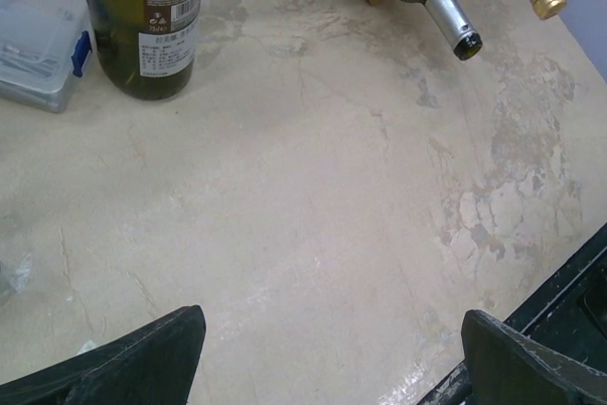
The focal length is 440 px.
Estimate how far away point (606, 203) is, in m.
0.580
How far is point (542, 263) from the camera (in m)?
0.497
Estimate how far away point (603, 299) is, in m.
0.501
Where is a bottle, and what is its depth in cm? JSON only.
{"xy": [145, 29], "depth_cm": 29.4}
